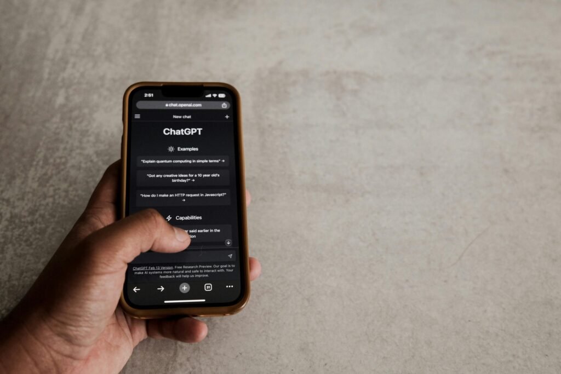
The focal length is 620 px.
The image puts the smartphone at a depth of 39.6 cm.
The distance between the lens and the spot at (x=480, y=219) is 45.1 cm.
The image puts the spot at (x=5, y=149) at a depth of 45.7 cm.
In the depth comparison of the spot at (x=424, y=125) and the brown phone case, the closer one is the brown phone case.
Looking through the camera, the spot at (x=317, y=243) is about 43.6 cm away.
